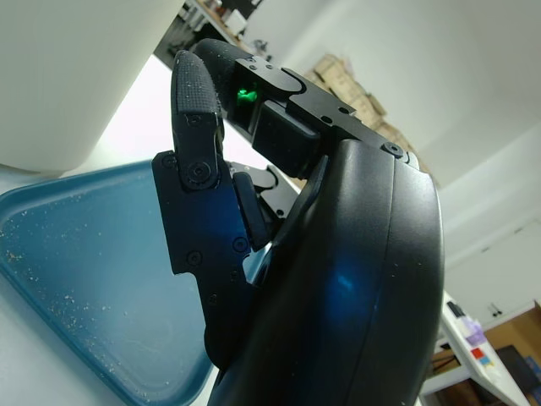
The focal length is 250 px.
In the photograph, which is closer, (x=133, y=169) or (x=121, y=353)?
(x=121, y=353)

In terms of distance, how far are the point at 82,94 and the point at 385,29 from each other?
3518mm

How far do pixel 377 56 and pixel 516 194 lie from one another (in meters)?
2.283

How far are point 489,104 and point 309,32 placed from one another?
2.348 meters

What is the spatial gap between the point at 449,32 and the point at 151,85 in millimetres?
3599

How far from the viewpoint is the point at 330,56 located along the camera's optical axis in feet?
9.624

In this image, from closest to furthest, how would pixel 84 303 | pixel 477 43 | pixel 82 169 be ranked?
1. pixel 84 303
2. pixel 82 169
3. pixel 477 43

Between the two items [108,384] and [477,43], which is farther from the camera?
[477,43]

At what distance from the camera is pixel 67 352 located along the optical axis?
0.455ft

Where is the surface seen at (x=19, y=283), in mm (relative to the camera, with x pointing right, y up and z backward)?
(-136, -48, -139)

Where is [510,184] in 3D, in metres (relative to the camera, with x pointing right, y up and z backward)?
(2.876, 0.160, -2.875)

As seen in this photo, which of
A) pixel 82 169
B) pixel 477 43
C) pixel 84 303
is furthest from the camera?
pixel 477 43

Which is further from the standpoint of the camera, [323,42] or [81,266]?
[323,42]

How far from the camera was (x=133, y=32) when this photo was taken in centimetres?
14.3

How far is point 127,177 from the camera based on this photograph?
9.96 inches

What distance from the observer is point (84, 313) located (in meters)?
0.156

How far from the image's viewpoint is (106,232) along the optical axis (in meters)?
0.201

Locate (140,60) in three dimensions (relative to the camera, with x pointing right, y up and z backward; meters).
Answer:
(-0.077, 0.088, -0.161)

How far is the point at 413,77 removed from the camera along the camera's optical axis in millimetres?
2961

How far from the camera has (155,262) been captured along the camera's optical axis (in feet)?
0.705

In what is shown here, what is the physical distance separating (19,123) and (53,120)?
0.019 meters

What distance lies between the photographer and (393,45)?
2.845 m

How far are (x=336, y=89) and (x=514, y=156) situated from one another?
2.109 m
